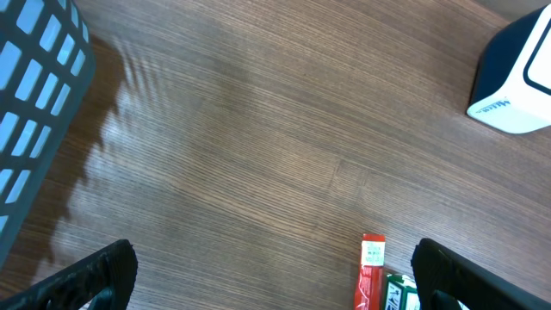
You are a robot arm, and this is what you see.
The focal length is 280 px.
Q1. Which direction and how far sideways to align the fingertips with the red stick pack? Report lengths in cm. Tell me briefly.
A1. Around 10.5 cm right.

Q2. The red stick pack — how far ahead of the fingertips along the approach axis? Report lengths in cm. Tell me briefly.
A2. The red stick pack: 15.3 cm.

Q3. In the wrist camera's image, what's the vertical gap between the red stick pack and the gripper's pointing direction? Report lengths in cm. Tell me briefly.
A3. That's 16.2 cm down, gripper frame.

